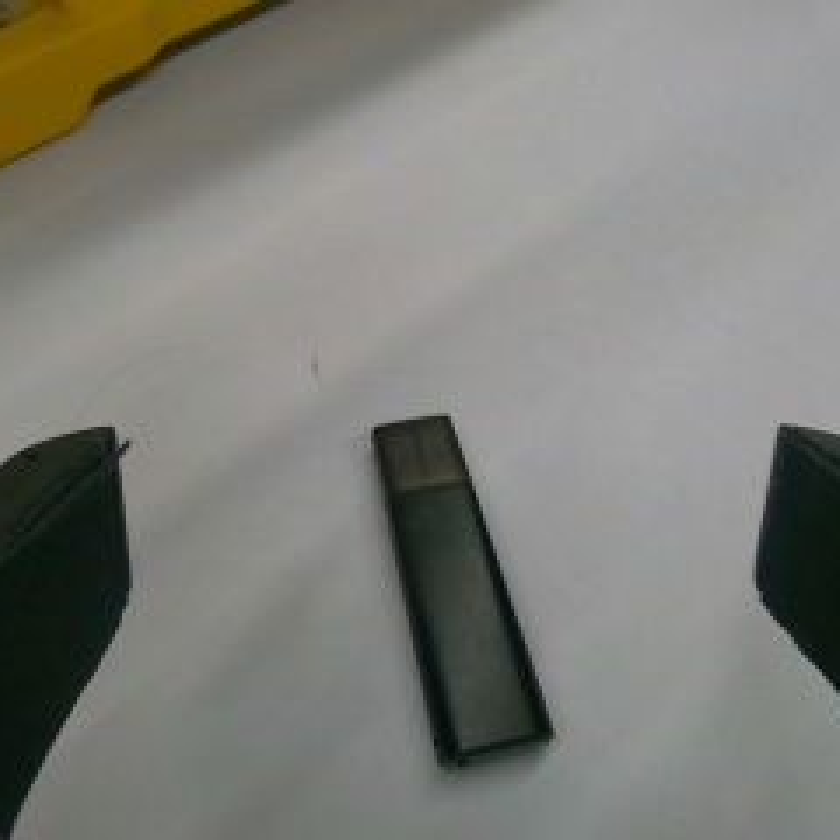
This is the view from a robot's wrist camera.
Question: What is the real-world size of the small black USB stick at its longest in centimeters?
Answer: 5.9

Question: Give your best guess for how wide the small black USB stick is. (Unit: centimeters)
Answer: 1.7

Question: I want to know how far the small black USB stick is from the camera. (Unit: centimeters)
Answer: 12.8

